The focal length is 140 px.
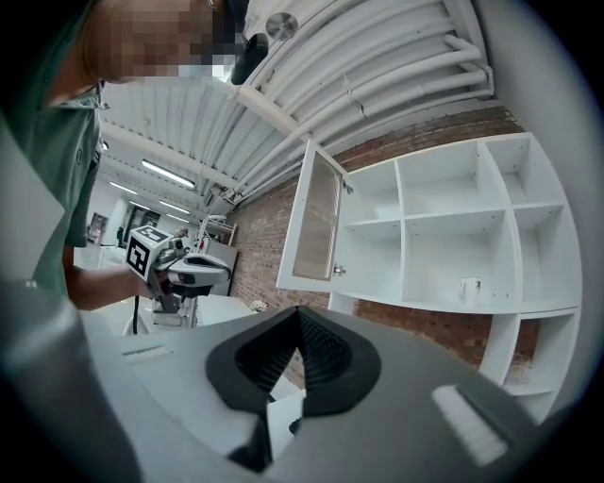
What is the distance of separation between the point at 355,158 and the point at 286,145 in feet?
2.197

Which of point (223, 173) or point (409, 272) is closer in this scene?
point (409, 272)

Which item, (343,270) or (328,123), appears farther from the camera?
(328,123)

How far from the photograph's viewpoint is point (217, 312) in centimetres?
118.7

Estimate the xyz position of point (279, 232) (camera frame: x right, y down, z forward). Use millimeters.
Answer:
(-218, -76, 1599)

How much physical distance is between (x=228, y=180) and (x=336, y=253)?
8.928 ft

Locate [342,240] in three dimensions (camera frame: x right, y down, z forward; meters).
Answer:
(0.201, 0.004, 0.655)

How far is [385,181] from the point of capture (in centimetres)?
70.4

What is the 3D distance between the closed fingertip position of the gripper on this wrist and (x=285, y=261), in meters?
0.359

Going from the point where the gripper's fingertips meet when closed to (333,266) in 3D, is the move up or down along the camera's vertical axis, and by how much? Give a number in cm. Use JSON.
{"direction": "down", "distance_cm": 6.5}

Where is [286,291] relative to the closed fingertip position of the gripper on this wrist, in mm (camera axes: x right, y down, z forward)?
(-108, 415, 1138)

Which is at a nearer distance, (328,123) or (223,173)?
(328,123)

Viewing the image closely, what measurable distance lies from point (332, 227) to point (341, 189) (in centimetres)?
22.3

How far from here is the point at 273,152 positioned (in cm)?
137.8

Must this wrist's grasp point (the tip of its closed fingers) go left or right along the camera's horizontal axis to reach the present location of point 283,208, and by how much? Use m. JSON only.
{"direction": "left", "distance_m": 0.181}

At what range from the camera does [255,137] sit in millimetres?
1580

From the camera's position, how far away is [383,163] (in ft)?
1.950

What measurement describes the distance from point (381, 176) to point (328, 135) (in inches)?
27.86

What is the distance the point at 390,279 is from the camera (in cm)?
63.6

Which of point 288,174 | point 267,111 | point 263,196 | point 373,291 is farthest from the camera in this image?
point 263,196

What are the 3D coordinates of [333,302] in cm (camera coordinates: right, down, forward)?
(15.6, 28.6, 60.8)

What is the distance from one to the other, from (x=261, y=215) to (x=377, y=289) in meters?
1.804

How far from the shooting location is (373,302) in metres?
0.715

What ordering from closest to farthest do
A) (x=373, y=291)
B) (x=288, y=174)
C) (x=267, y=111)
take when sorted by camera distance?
(x=373, y=291), (x=267, y=111), (x=288, y=174)

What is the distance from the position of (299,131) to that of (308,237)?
1085mm

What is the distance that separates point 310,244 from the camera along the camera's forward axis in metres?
0.534

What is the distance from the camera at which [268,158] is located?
57.76 inches
